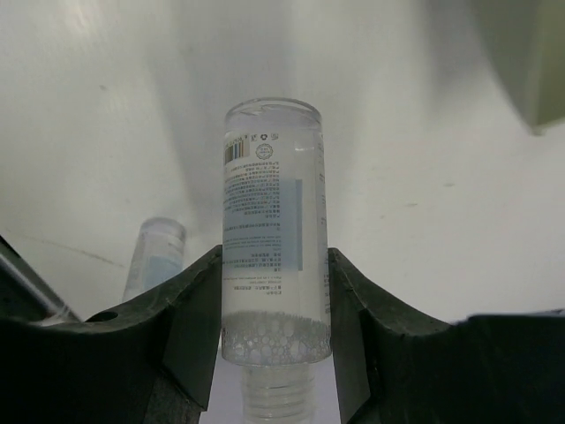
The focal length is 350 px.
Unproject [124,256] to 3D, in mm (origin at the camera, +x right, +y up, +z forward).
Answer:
(-163, -46, 338)

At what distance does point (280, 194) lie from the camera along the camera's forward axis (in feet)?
0.387

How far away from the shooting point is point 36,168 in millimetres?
256

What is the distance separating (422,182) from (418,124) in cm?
6.4

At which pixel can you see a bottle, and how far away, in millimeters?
(269,193), 118 millimeters

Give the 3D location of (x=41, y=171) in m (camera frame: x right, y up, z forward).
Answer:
(-0.188, 0.028, 0.258)

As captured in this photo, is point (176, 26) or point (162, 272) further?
point (162, 272)

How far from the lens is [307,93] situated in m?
0.237

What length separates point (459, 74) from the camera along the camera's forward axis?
23.9cm

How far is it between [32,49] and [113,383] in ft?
0.732

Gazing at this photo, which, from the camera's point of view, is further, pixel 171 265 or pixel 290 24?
pixel 171 265

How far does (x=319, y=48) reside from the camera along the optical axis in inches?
8.53

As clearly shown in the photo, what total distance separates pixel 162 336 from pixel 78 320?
419mm

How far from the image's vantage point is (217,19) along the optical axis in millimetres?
199

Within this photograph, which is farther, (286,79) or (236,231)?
(286,79)

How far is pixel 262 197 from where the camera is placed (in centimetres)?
11.8

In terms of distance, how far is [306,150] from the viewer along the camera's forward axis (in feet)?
0.409
